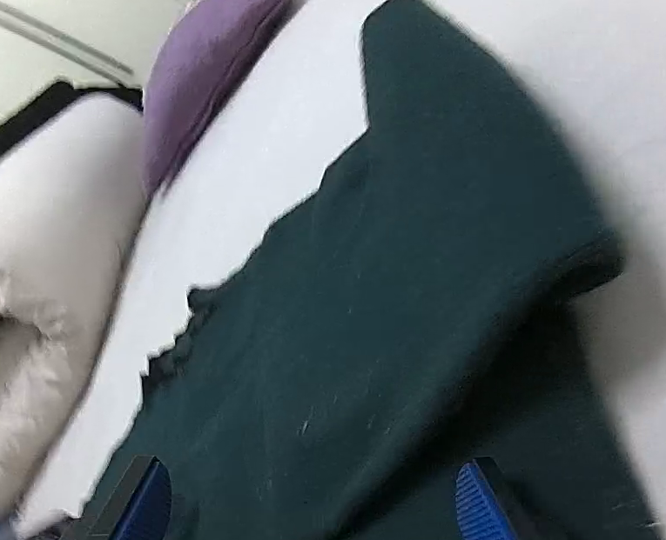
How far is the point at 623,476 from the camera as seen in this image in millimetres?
126

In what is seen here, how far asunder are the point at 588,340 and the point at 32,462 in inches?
39.80

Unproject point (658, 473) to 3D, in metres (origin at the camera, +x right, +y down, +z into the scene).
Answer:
(0.093, 0.054, 0.123)

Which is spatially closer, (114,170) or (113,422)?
(113,422)

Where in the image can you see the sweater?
[412, 310]

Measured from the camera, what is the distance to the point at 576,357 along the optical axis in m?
0.160

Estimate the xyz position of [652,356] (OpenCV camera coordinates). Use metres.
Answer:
(0.100, 0.024, 0.144)

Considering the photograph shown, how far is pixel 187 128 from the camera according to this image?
831 mm

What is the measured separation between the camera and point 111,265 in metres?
0.822

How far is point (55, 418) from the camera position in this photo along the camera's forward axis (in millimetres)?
788

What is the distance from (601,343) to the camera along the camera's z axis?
16.0cm

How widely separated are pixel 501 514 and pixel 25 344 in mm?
894

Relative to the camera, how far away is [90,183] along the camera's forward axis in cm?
89.7

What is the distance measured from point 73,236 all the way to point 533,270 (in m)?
0.793

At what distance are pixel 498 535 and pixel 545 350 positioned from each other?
0.094 metres

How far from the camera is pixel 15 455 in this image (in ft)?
2.757

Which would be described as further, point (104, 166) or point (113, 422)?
point (104, 166)
